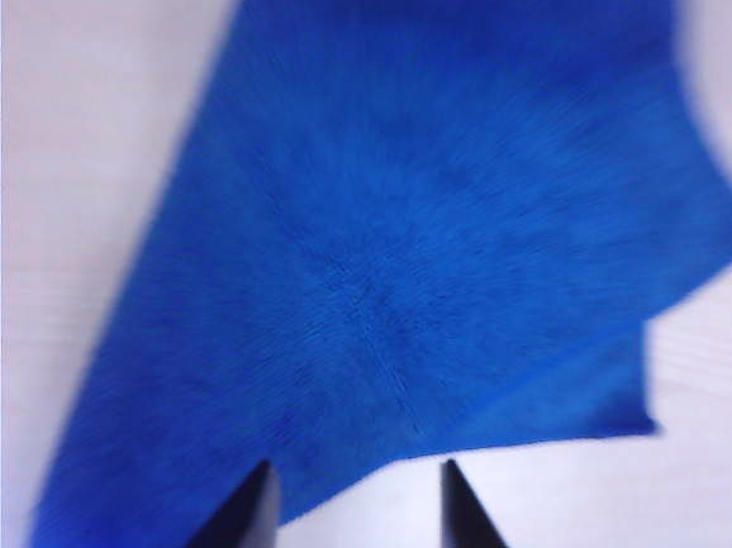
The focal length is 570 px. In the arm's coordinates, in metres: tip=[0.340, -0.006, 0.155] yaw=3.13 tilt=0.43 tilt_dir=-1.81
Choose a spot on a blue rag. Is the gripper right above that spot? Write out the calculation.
Blue rag: at (446, 184)
Where the gripper would land: (361, 300)
Offset right in the picture: about 0.031 m
Offset up in the picture: about 0.043 m
Picture right, in the arm's axes = (cos(yaw), sin(yaw)) = (cos(3.13), sin(3.13)) = (-1.000, 0.012)
Picture up, in the arm's axes = (-sin(yaw), cos(yaw)) = (-0.012, -1.000)
Move = offset right * picture right + offset up * picture up = 0.031 * (-1.000, 0.012) + 0.043 * (-0.012, -1.000) = (-0.032, -0.043) m
New position = tip + move = (0.340, -0.006) + (-0.032, -0.043) = (0.308, -0.049) m
Length of the move = sqrt((-0.032)^2 + (-0.043)^2) = 0.054 m
Lined up (within 0.02 m)? 0.054 >= 0.02, so no
